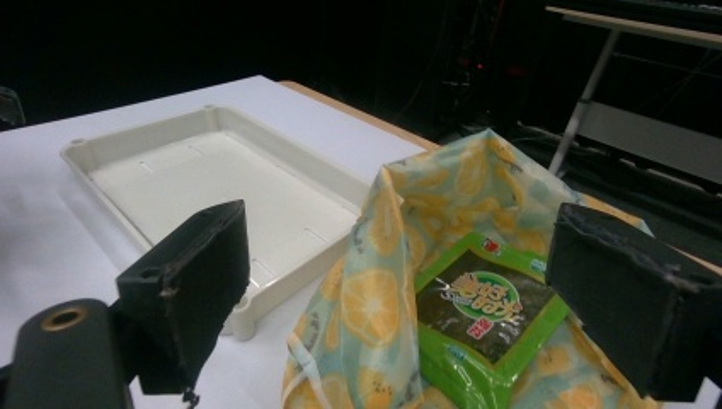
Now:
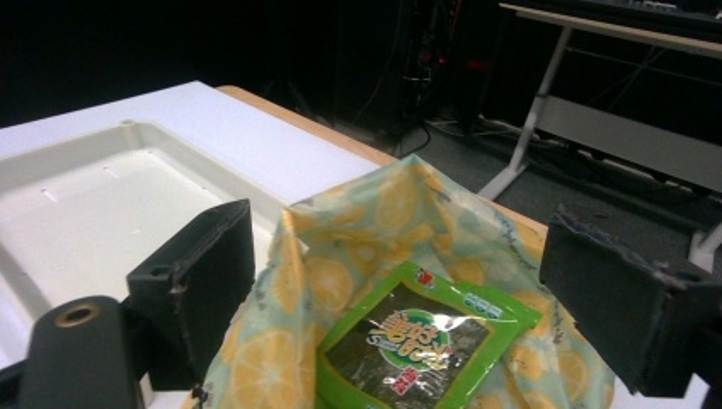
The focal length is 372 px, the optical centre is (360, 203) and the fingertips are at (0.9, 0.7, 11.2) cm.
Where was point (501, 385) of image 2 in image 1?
[567, 341]
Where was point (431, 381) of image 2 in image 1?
[504, 330]
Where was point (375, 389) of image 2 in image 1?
[453, 333]
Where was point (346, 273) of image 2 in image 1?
[419, 238]
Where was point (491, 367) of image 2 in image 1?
[560, 320]
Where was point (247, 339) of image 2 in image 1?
[350, 275]
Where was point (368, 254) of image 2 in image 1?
[437, 225]
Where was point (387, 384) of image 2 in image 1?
[464, 330]
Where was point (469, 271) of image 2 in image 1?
[531, 243]
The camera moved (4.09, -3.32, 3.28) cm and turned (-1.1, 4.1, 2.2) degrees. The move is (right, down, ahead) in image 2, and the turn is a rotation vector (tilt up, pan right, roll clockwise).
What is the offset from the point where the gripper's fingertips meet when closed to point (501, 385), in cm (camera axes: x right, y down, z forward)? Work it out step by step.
In image 1: (567, 341)
Lens distortion: small
With the camera's turn undone = (567, 341) rotated by (1.1, -4.1, -2.2) degrees = (537, 321)
Parallax in y = 321 − 385 = -64 px
Pixels from centre = 321 − 203 = 118 px
Depth = (focal length × move down − pixels from centre × move ahead) ÷ parallax = (372 × (-3.32) − 118 × 3.28) ÷ (-64) = (-1235.04 − 387.04) ÷ (-64) = -1622.08 ÷ (-64) = 25.3 cm
Right of the camera ≈ 9.7 cm
Down from the camera ≈ 12.5 cm
From the fingertips = (right, down, depth) − fingertips = (9.7, 12.5, 25.3) − (0.9, 0.7, 11.2) = (8.8, 11.8, 14.1) cm
Would closing now pinch that exact spot? no
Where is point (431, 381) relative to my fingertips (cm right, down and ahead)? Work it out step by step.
In image 1: (504, 330)
Lens distortion: small
With the camera's turn undone = (504, 330) rotated by (1.1, -4.1, -2.2) degrees = (478, 314)
Parallax in y = 314 − 381 = -67 px
Pixels from centre = 314 − 203 = 111 px
Depth = (focal length × move down − pixels from centre × move ahead) ÷ parallax = (372 × (-3.32) − 111 × 3.28) ÷ (-67) = (-1235.04 − 364.08) ÷ (-67) = -1599.12 ÷ (-67) = 23.9 cm
Right of the camera = (x − centre x) × depth ÷ focal length = (431 − 360) × 23.9 ÷ 372 = 4.6 cm
Down from the camera = (y − centre y) × depth ÷ focal length = (381 − 203) × 23.9 ÷ 372 = 11.4 cm
From the fingertips = (right, down, depth) − fingertips = (4.6, 11.4, 23.9) − (0.9, 0.7, 11.2) = (3.7, 10.7, 12.7) cm
Would closing now pinch that exact spot? no
